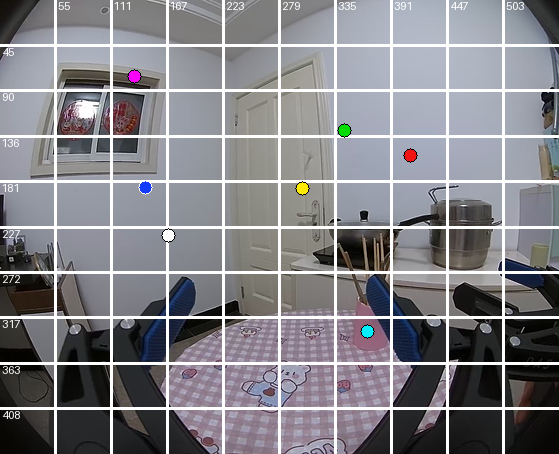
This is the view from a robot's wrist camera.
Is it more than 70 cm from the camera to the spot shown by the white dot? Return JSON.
{"answer": true}

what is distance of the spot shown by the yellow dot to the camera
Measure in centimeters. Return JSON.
{"answer_cm": 138.5}

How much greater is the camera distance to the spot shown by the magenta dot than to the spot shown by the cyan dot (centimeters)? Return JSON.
{"answer_cm": 78.8}

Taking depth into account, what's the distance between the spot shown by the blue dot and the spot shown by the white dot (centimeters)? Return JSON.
{"answer_cm": 40.4}

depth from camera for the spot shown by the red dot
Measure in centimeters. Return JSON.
{"answer_cm": 92.8}

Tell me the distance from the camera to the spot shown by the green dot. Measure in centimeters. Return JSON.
{"answer_cm": 116.4}

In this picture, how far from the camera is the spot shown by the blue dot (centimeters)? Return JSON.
{"answer_cm": 133.7}

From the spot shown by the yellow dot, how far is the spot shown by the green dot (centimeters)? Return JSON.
{"answer_cm": 45.6}

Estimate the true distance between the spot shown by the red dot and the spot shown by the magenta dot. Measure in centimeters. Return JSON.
{"answer_cm": 200.5}

